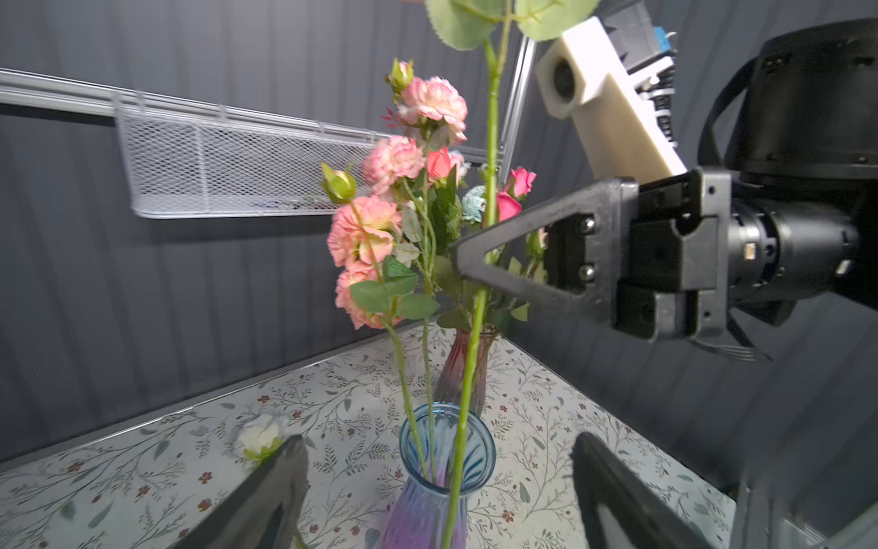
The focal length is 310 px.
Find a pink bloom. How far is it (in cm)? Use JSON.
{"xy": [431, 98], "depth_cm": 30.6}
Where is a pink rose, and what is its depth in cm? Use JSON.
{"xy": [394, 161], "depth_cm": 30.2}
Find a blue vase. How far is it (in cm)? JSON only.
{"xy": [416, 527], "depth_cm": 32.5}
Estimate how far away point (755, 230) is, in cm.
14.7
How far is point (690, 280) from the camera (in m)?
0.12
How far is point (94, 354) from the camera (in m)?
0.47
